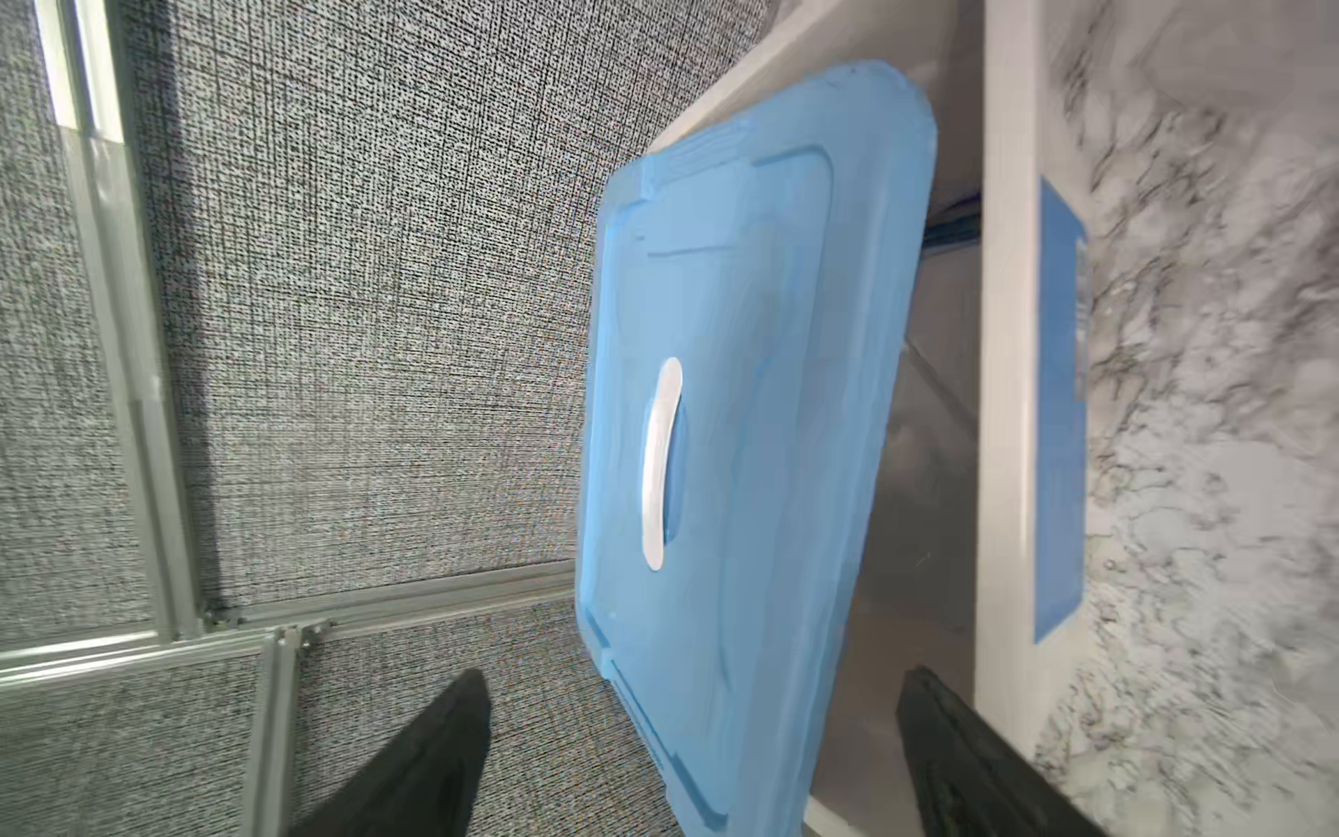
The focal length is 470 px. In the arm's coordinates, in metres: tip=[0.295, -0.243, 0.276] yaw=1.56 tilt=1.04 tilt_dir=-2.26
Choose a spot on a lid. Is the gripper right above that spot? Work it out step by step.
Lid: at (760, 228)
Where the gripper would land: (903, 622)
Error right in the picture ≈ -0.052 m
Error up in the picture ≈ 0.142 m
Picture right, in the arm's axes = (cos(yaw), sin(yaw)) = (cos(1.56), sin(1.56)) = (0.011, 1.000)
Picture up, in the arm's axes = (-sin(yaw), cos(yaw)) = (-1.000, 0.011)
Move = error right × picture right + error up × picture up = -0.052 × (0.011, 1.000) + 0.142 × (-1.000, 0.011) = (-0.143, -0.050) m
Target = tip + move = (0.295, -0.243) + (-0.143, -0.050) = (0.152, -0.293) m
Length of the move = √((-0.143)² + (-0.050)²) = 0.151 m
Lined up (within 0.02 m)? 0.151 ≥ 0.02, so no
